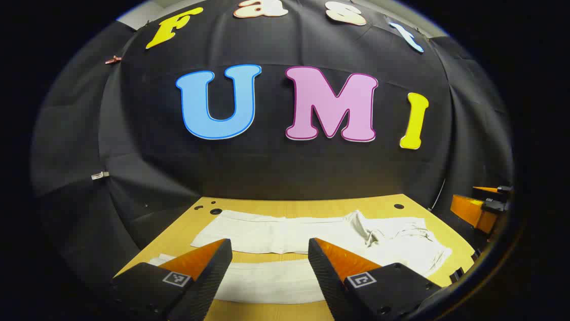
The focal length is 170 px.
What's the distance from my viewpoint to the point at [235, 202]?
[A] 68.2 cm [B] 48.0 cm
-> A
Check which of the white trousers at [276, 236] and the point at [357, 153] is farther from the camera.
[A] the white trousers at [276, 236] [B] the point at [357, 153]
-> B
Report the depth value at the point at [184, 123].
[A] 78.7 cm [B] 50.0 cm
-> B
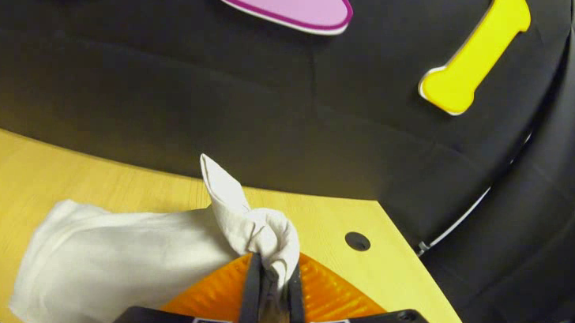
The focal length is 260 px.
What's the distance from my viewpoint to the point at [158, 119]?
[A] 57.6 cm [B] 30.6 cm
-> B
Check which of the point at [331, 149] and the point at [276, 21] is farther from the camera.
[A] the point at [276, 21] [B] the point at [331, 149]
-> B
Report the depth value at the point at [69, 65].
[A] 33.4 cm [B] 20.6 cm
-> B
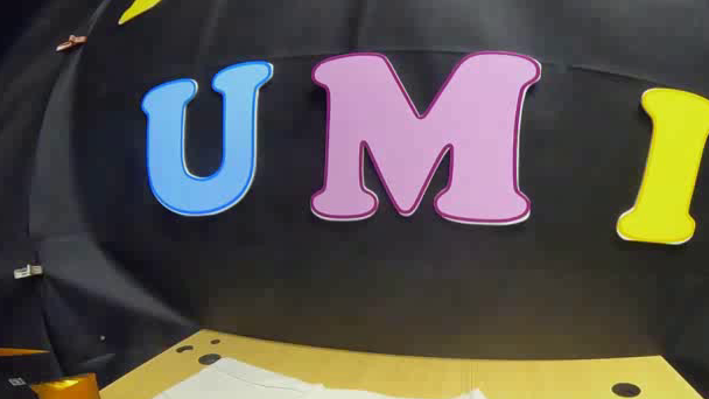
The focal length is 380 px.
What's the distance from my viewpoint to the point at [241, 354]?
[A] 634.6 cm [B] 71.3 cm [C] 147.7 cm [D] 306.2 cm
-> B
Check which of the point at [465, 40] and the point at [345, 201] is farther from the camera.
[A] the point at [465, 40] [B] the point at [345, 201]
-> B
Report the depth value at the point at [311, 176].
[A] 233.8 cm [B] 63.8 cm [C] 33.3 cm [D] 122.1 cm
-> B
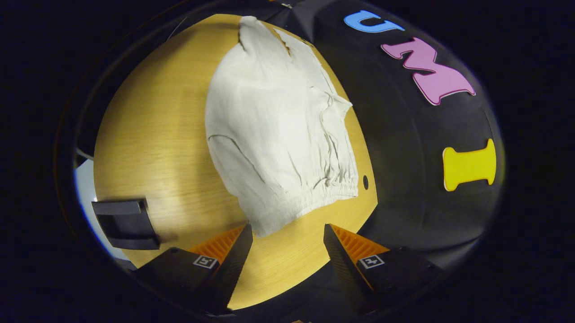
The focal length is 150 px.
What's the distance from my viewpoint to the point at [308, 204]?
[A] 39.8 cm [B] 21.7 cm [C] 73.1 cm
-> B
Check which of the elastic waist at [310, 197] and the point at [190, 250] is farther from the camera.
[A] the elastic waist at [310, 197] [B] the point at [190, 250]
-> A
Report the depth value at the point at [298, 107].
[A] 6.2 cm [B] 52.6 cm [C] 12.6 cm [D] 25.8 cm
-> D
